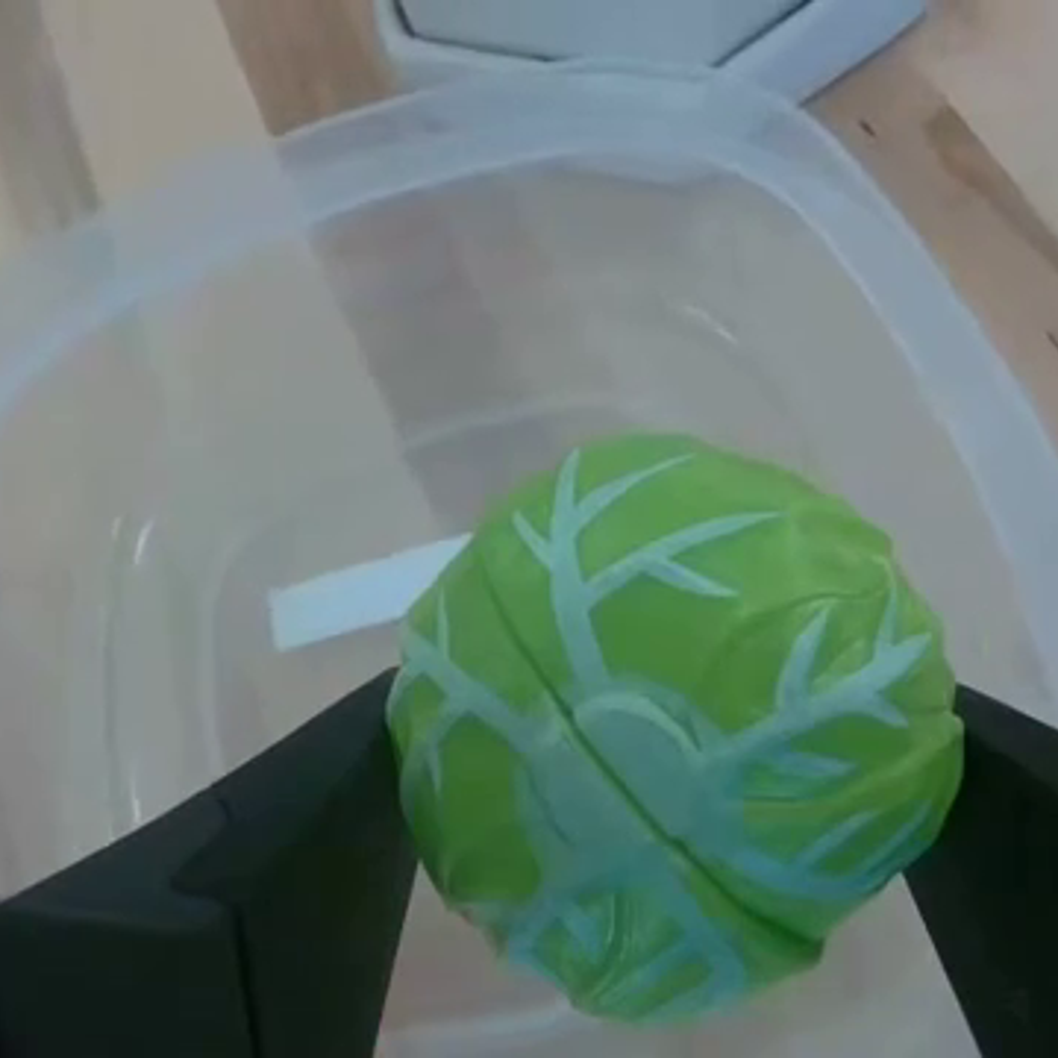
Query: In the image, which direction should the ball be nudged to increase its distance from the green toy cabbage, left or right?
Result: left
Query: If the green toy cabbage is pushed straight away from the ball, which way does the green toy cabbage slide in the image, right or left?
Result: right
